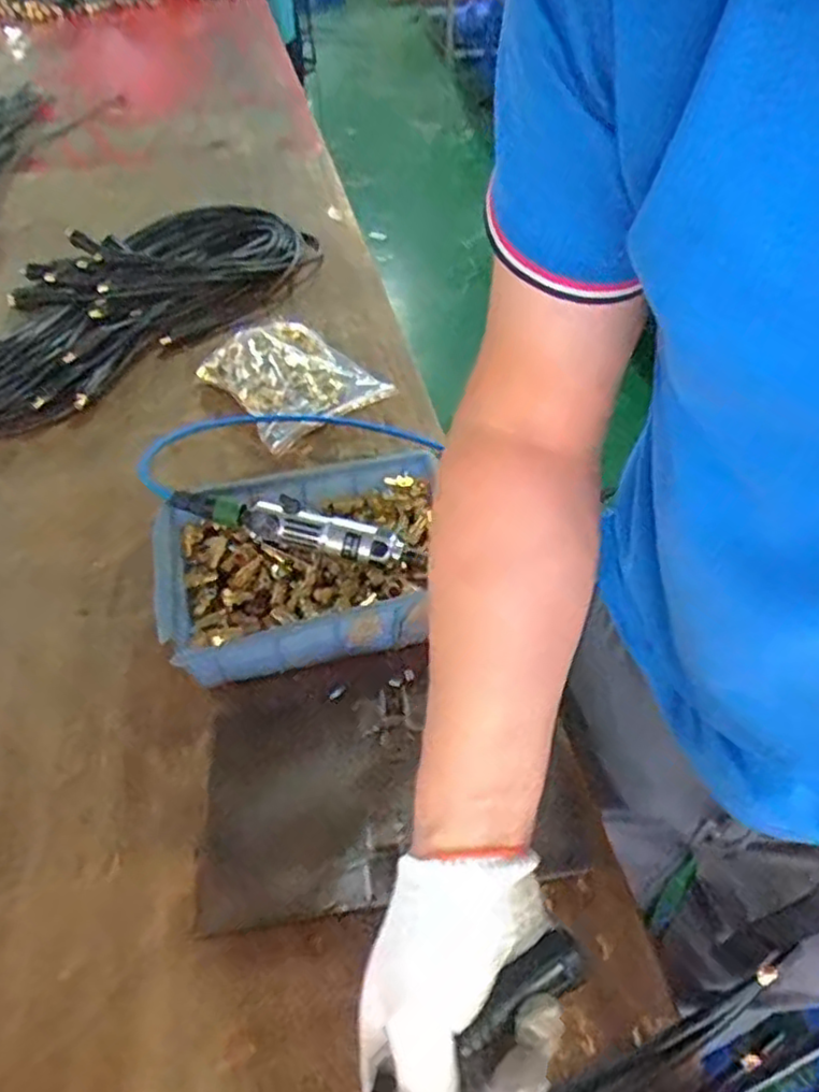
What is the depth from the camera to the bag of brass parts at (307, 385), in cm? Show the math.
Edges: (196, 372), (395, 392)
Actual size parallel to the image plane ≈ 27.2 cm
Size in pixels = √((395 - 196)² + (392 - 372)²) = 200 px
Focal length ≈ 740 px
Depth = focal length · actual size / size in pixels = 740 · 27.2 / 200 = 100.6 cm
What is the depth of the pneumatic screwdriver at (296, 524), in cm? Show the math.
Edges: (183, 492), (415, 564)
Actual size parallel to the image plane ≈ 24.4 cm
Size in pixels = √((415 - 183)² + (564 - 492)²) = 243 px
Depth = focal length · actual size / size in pixels = 740 · 24.4 / 243 = 74.3 cm
